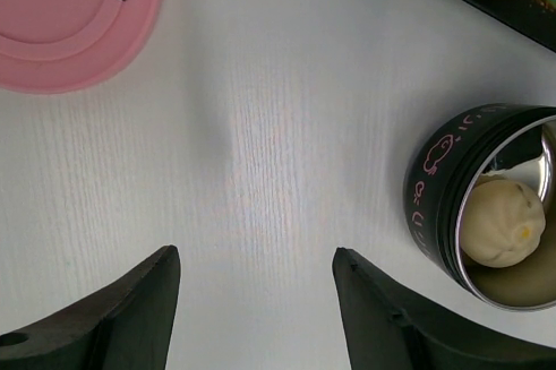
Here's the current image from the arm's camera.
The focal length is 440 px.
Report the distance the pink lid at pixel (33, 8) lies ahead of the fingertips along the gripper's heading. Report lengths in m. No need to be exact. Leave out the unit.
0.13
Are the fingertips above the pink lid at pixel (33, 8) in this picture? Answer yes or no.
no
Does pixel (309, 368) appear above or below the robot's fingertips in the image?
below
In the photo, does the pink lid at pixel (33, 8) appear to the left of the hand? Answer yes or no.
yes
